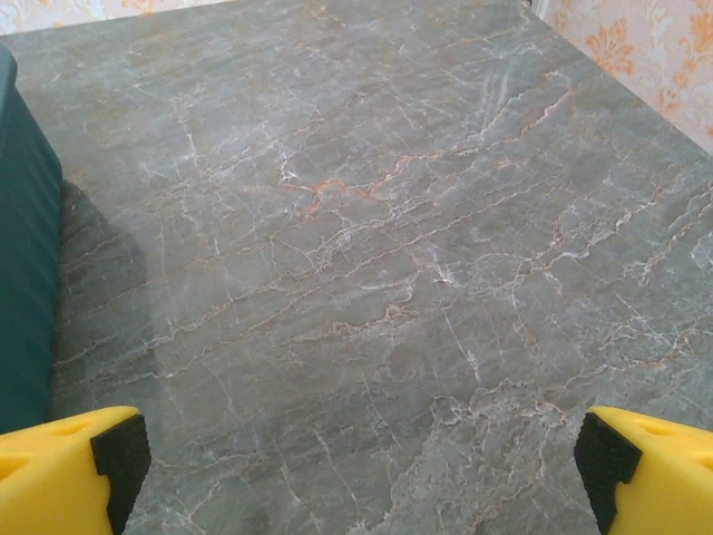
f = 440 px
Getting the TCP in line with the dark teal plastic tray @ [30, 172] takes 144 millimeters to the left and 26 millimeters up.
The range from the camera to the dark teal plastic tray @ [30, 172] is 187 millimeters.
